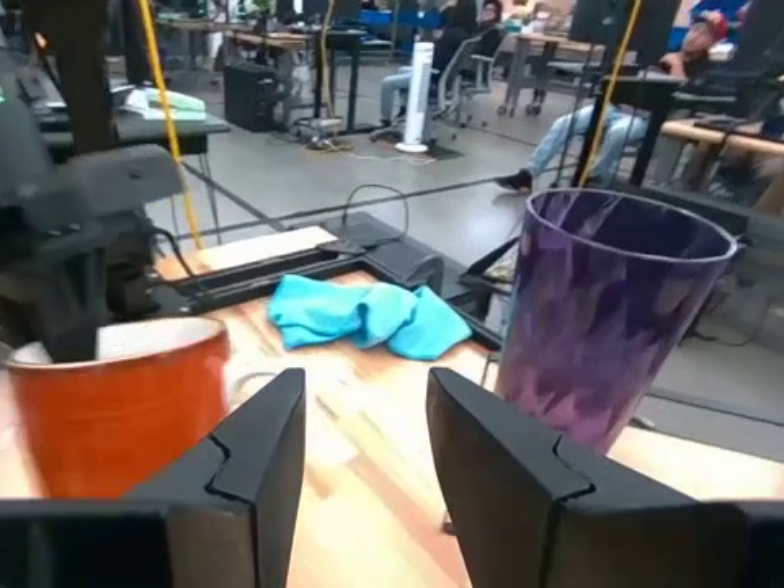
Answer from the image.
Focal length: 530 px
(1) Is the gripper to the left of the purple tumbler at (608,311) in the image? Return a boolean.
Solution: True
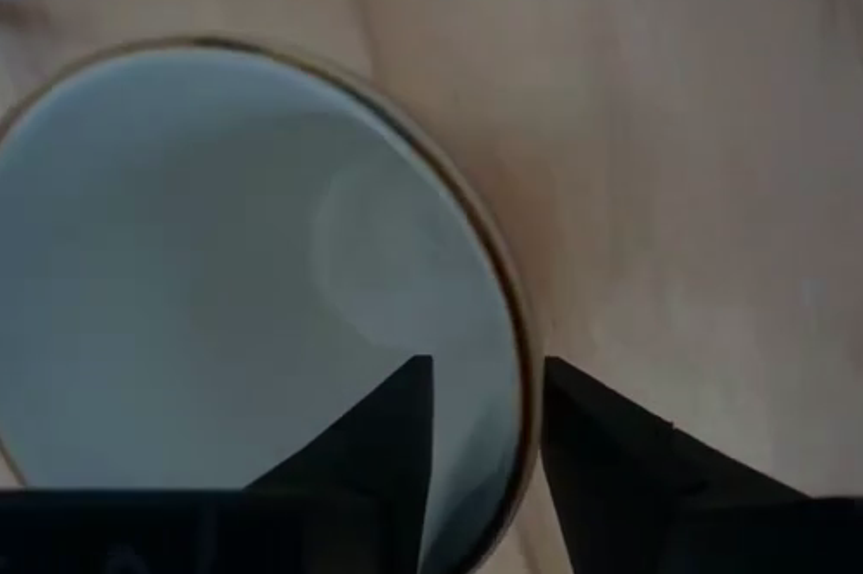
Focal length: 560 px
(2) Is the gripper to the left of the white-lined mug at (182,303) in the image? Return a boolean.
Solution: False
